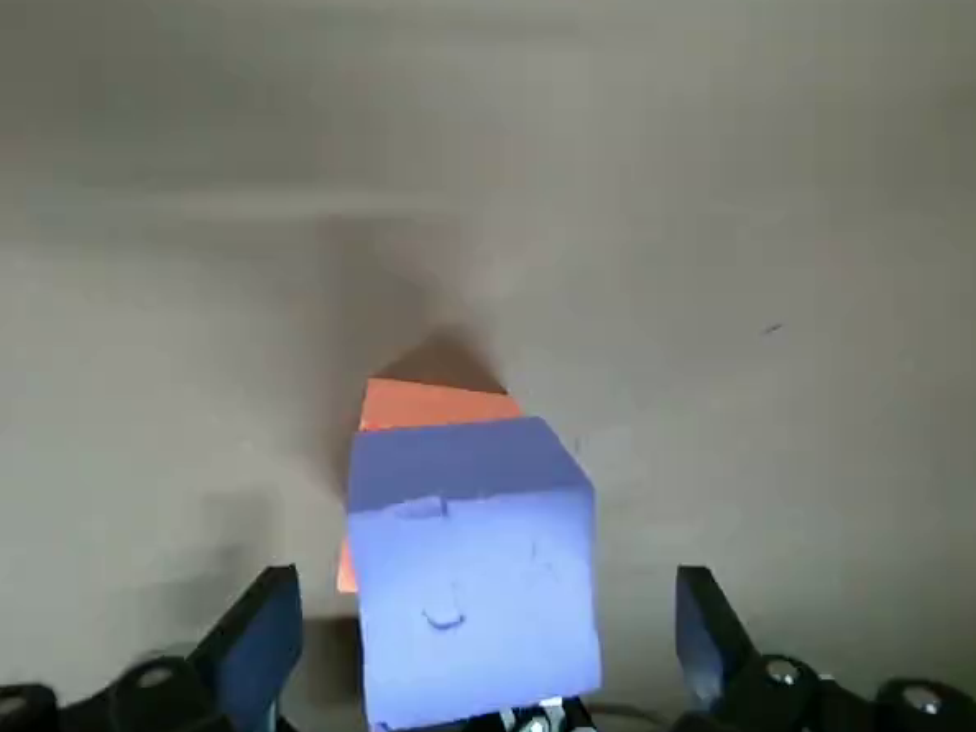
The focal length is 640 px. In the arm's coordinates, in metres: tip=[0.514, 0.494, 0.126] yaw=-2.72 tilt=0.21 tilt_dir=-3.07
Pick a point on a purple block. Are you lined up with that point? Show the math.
Purple block: at (472, 517)
Spot straight below the gripper: (493, 571)
Gap right in the picture ≈ -0.005 m
Gap up in the picture ≈ 0.018 m
Picture right, in the arm's axes = (cos(yaw), sin(yaw)) = (cos(-2.72), sin(-2.72)) = (-0.912, -0.409)
Picture up, in the arm's axes = (-sin(yaw), cos(yaw)) = (0.409, -0.912)
Move = gap right · picture right + gap up · picture up = -0.005 · (-0.912, -0.409) + 0.018 · (0.409, -0.912) = (0.012, -0.014) m
Goal = tip + move = (0.514, 0.494) + (0.012, -0.014) = (0.526, 0.480) m
Length of the move = √(0.012² + (-0.014)²) = 0.018 m
Lined up (within 0.02 m)? 0.018 < 0.02, so yes
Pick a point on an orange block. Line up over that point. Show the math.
Orange block: at (396, 403)
Spot straight below the gripper: (493, 571)
Gap right in the picture ≈ -0.023 m
Gap up in the picture ≈ 0.016 m
Picture right, in the arm's axes = (cos(yaw), sin(yaw)) = (cos(-2.72), sin(-2.72)) = (-0.912, -0.409)
Picture up, in the arm's axes = (-sin(yaw), cos(yaw)) = (0.409, -0.912)
Move = gap right · picture right + gap up · picture up = -0.023 · (-0.912, -0.409) + 0.016 · (0.409, -0.912) = (0.028, -0.005) m
Goal = tip + move = (0.514, 0.494) + (0.028, -0.005) = (0.542, 0.489) m
Length of the move = √(0.028² + (-0.005)²) = 0.028 m
Lined up before moving (within 0.02 m)? 0.028 ≥ 0.02, so no
